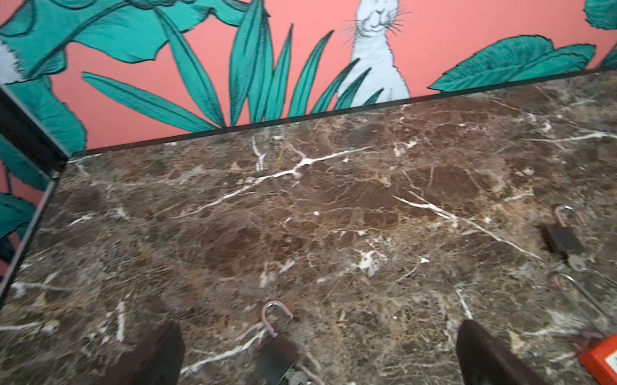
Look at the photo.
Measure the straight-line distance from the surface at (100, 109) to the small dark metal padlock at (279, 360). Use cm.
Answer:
42.4 cm
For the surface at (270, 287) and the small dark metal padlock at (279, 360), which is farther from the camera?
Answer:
the surface at (270, 287)
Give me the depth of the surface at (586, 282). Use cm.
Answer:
29.9 cm
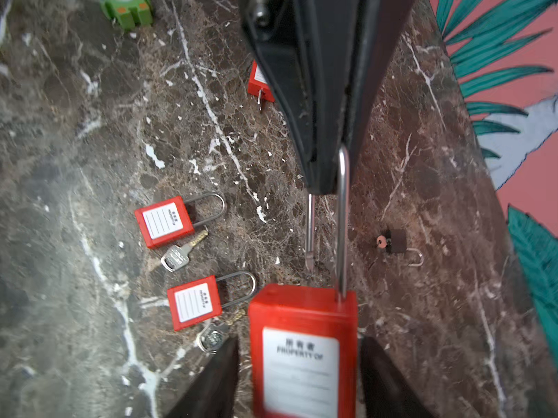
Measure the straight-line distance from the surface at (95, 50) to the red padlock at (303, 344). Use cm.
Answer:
37.6 cm
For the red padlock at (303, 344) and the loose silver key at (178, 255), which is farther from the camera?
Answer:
the loose silver key
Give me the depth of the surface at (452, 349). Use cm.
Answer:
32.2 cm
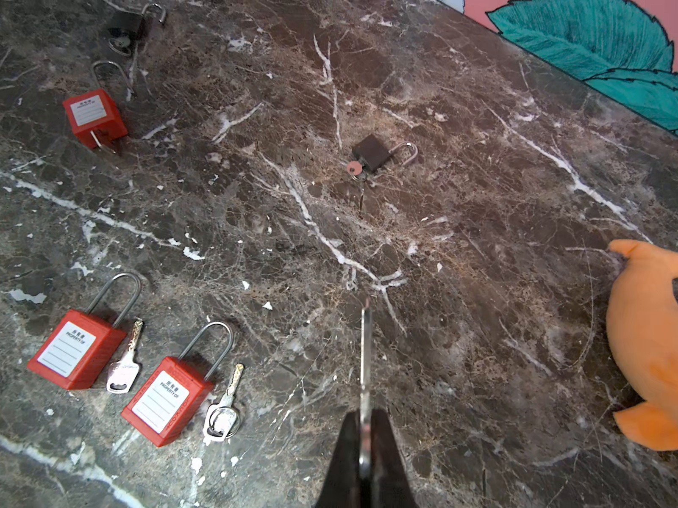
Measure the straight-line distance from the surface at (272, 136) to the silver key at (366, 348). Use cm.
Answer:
23.8 cm
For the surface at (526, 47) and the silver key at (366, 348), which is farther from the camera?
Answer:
the surface at (526, 47)
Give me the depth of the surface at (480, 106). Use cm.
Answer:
34.1 cm
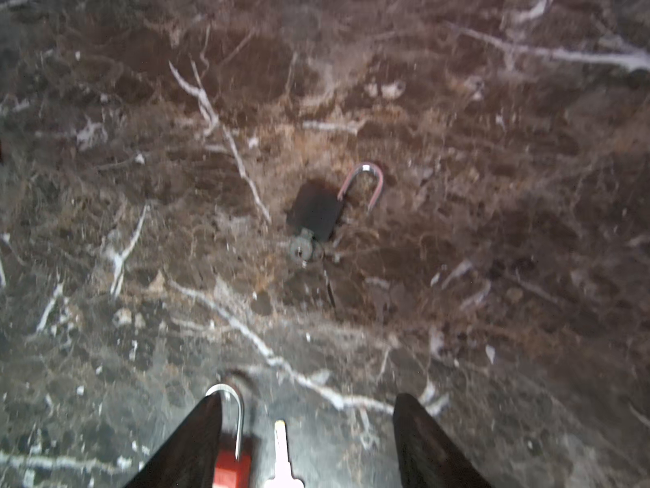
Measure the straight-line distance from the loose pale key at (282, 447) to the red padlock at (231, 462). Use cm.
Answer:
3.2 cm
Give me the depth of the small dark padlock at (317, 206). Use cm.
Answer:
18.7 cm
